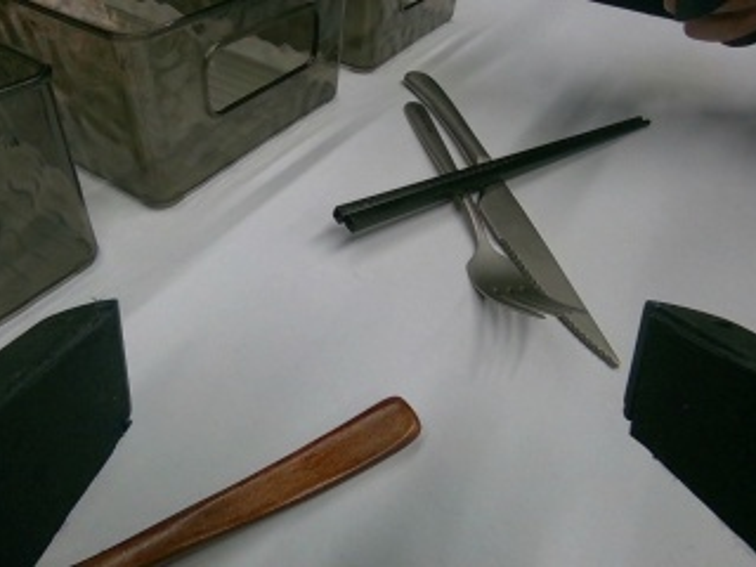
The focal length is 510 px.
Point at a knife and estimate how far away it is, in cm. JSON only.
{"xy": [516, 235], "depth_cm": 23.5}
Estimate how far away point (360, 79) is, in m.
0.33
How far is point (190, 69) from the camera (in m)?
0.20
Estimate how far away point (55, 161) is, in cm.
17.0
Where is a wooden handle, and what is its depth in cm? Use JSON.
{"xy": [374, 435], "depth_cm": 16.0}
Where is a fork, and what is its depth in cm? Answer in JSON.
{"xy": [499, 279], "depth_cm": 21.6}
